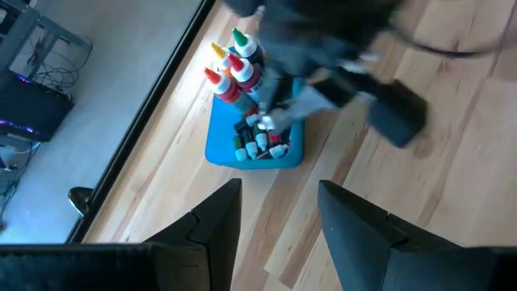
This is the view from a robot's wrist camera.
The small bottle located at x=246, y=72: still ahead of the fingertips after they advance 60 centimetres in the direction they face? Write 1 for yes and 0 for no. 0
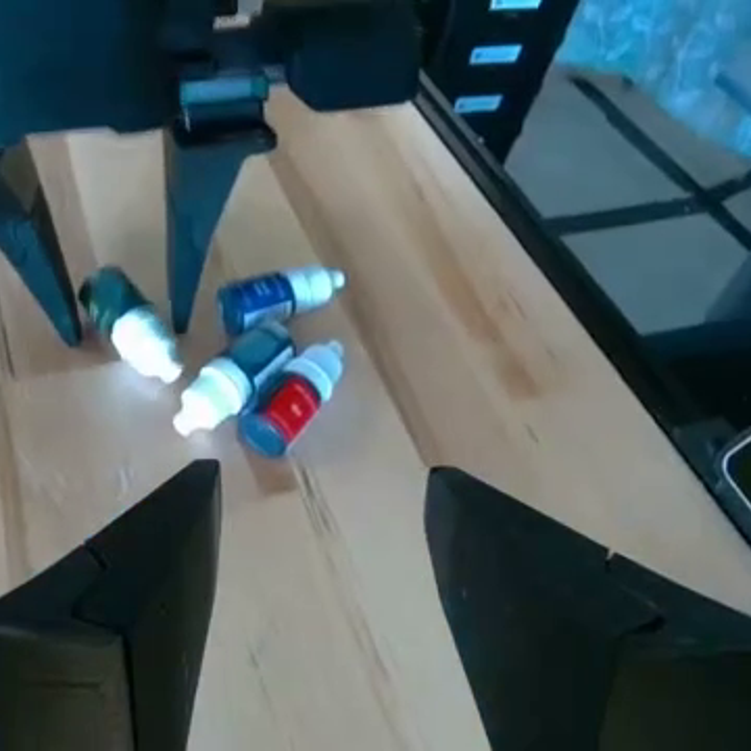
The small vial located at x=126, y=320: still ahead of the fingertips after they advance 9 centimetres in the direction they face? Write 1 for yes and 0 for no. 1
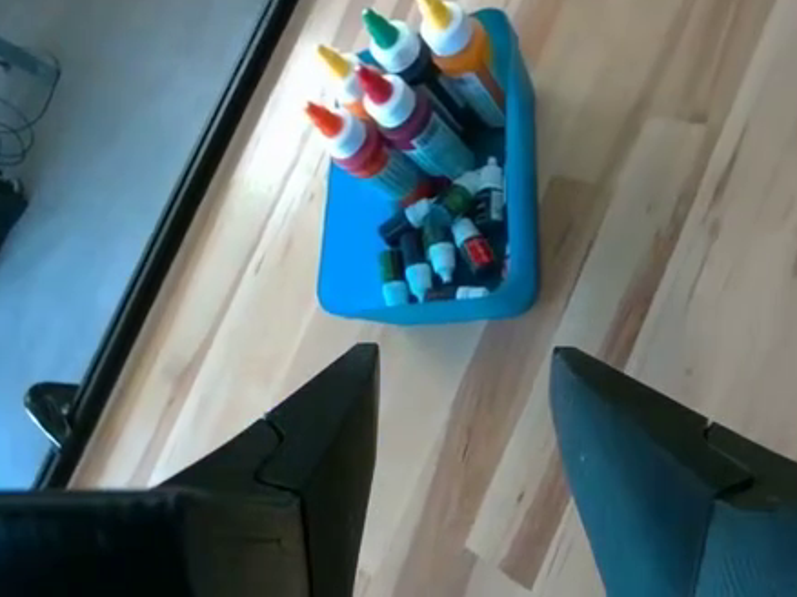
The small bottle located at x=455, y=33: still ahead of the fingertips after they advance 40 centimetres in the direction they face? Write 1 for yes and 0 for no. 0
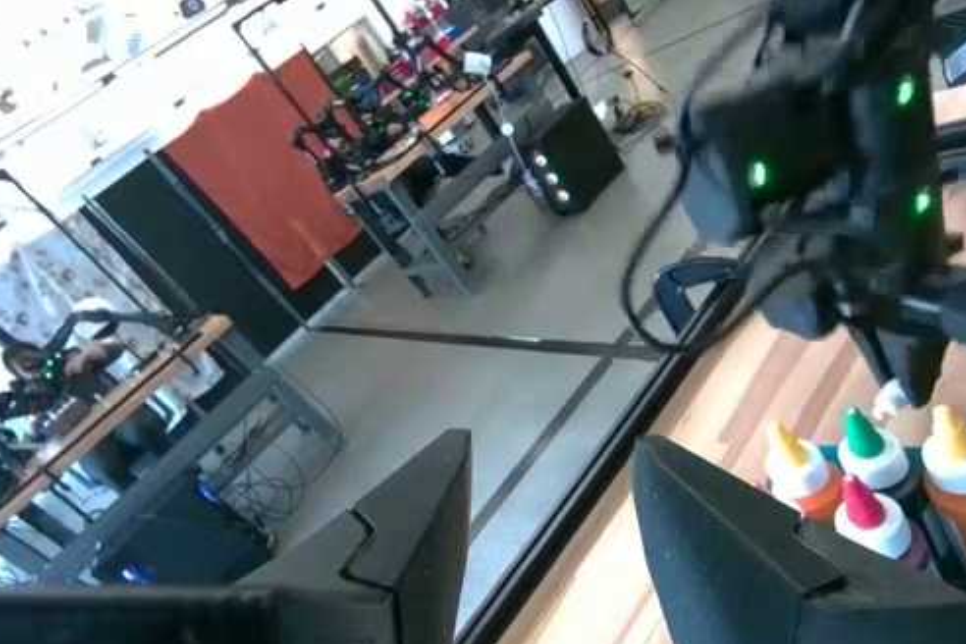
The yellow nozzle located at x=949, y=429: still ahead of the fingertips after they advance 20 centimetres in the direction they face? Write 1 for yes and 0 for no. 0
